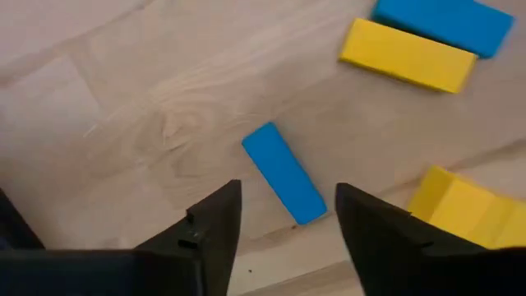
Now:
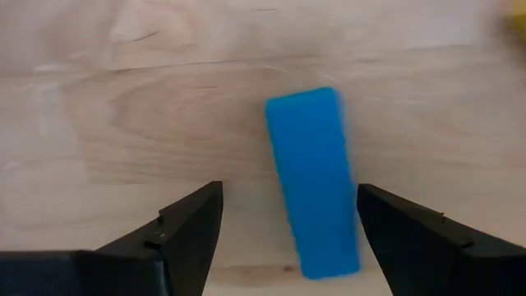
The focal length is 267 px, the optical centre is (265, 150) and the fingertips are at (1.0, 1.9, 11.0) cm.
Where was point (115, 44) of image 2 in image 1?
[165, 139]
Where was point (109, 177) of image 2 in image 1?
[182, 204]
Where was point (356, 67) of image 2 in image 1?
[280, 107]
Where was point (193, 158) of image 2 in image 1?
[219, 179]
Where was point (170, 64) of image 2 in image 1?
[193, 138]
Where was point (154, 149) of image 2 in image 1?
[199, 182]
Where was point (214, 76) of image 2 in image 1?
[215, 136]
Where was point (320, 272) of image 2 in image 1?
[305, 218]
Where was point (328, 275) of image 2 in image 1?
[310, 219]
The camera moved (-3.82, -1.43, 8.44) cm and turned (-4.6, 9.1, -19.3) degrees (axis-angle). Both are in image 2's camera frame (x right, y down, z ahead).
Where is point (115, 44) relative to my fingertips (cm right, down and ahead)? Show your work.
In image 1: (165, 139)
Lens distortion: small
With the camera's turn undone = (165, 139) rotated by (4.6, -9.1, 19.3) degrees = (127, 73)
Parallax in y = 73 - 44 = 29 px
Pixels from centre = 73 - 150 = -77 px
Depth = (focal length * move down - pixels from centre * move ahead) / parallax = (267 * (-1.43) - (-77) * 8.44) / 29 = (-381.81 - (-649.88)) / 29 = 268.07 / 29 = 9.2 cm
Right of the camera = (x - centre x) * depth / focal length = (115 - 265) * 9.2 / 267 = -5.2 cm
Down from the camera = (y - centre y) * depth / focal length = (44 - 150) * 9.2 / 267 = -3.7 cm
From the fingertips = (right, down, depth) - fingertips = (-5.2, -3.7, 9.2) - (1.0, 1.9, 11.0) = (-6.2, -5.6, -1.8) cm
Would the fingertips close on that exact spot? no
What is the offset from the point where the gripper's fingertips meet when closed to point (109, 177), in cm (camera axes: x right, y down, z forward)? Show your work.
In image 1: (182, 204)
Lens distortion: small
With the camera's turn undone = (182, 204) rotated by (4.6, -9.1, 19.3) degrees = (124, 146)
Parallax in y = 146 - 177 = -31 px
Pixels from centre = 146 - 150 = -4 px
Depth = (focal length * move down - pixels from centre * move ahead) / parallax = (267 * (-1.43) - (-4) * 8.44) / (-31) = (-381.81 - (-33.76)) / (-31) = -348.05 / (-31) = 11.2 cm
Right of the camera = (x - centre x) * depth / focal length = (109 - 265) * 11.2 / 267 = -6.5 cm
Down from the camera = (y - centre y) * depth / focal length = (177 - 150) * 11.2 / 267 = 1.1 cm
From the fingertips = (right, down, depth) - fingertips = (-6.5, 1.1, 11.2) - (1.0, 1.9, 11.0) = (-7.5, -0.8, 0.2) cm
Would the fingertips close on that exact spot? no
